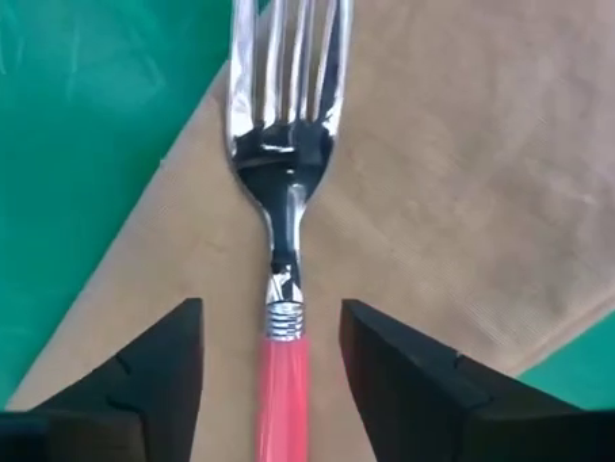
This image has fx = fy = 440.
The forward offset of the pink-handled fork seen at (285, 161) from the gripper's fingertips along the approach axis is 1.2 cm.
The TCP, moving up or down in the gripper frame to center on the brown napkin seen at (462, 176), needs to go 3.3 cm up.
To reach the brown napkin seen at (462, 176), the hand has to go right.
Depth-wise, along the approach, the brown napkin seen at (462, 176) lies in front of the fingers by 1.4 cm.
